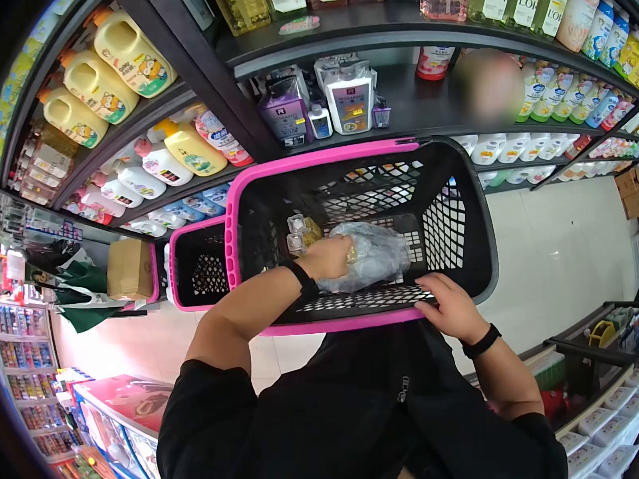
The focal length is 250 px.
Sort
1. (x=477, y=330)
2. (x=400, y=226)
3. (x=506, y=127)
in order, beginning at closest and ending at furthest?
(x=477, y=330) → (x=506, y=127) → (x=400, y=226)

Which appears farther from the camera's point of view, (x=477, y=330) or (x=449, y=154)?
(x=449, y=154)

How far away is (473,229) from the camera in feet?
1.547

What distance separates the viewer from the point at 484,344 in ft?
1.025

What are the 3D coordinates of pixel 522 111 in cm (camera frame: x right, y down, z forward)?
(56.2, -36.6, 44.2)

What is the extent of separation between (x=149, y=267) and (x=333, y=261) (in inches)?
41.12

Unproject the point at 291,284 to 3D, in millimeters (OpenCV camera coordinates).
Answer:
(-51, 79, 428)

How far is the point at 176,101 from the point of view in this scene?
1.177ft

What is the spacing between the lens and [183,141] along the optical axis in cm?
49.7

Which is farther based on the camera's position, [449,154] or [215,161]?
[215,161]

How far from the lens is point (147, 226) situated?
93.1cm

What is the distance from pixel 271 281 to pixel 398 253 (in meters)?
0.572

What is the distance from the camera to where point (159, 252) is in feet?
3.609

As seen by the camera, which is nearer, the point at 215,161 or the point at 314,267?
the point at 314,267

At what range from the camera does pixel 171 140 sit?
0.488 metres

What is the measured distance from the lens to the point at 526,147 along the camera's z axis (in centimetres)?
68.1

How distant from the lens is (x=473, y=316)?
0.330 metres

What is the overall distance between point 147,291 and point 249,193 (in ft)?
2.761

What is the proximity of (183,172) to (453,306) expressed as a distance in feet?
2.397

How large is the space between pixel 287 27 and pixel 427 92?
0.549 meters

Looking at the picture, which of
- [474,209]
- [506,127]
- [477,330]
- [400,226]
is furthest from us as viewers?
[400,226]

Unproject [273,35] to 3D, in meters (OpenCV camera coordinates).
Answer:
(-0.098, -0.372, 0.332)

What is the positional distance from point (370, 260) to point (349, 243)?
34.0 centimetres
